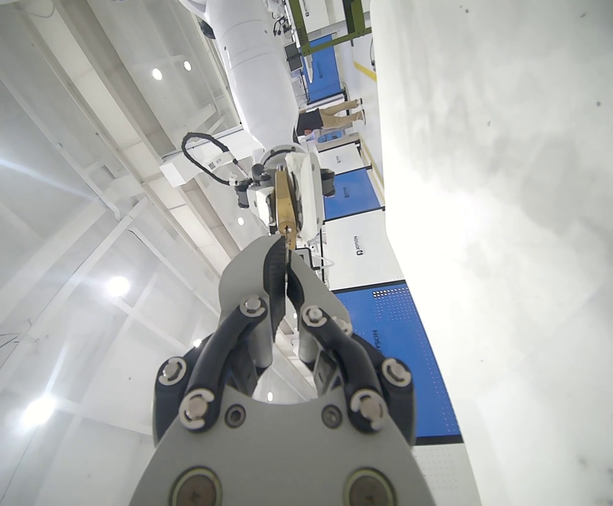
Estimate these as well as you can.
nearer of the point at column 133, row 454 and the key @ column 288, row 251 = The key @ column 288, row 251.
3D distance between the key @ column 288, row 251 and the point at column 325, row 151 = 567 centimeters.
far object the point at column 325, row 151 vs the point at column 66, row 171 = The point at column 325, row 151.
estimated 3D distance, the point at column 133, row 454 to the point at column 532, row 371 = 404 centimeters.
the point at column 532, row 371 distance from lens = 17 centimeters.
